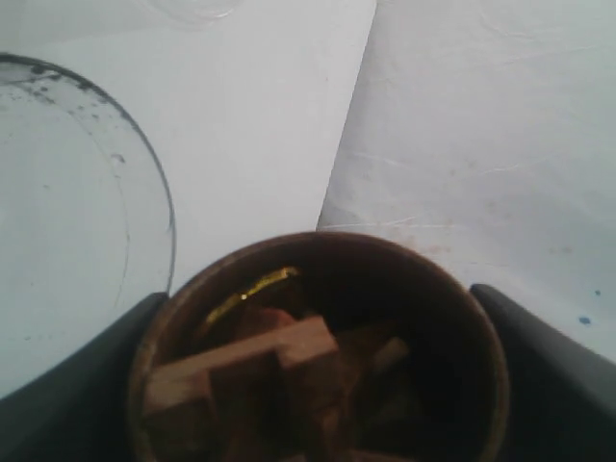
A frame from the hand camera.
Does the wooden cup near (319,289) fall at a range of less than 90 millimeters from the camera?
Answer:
No.
